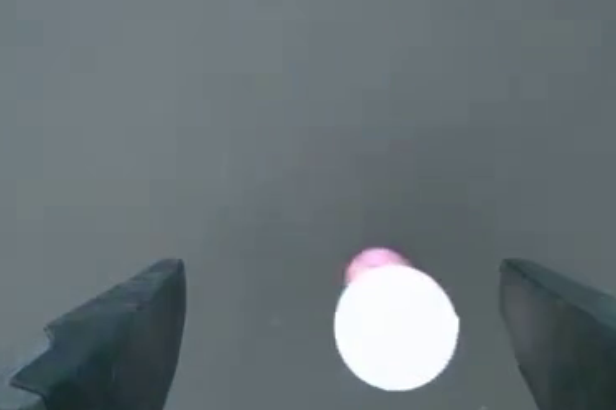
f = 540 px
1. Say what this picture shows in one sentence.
A bright white round shape with a bit of pink behind it sits on a plain grey surface between two dark gripper fingers.
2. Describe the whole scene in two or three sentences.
The view looks onto a plain, blurry grey surface, with a dark gripper finger at each lower corner. Between the fingers is a bright white disc-like shape, with something pink and rounded peeking out from behind its upper edge. The rest of the surface looks empty.
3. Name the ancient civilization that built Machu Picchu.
The Inca
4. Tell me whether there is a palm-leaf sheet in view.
No, there isn't one.
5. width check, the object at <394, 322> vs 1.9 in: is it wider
no
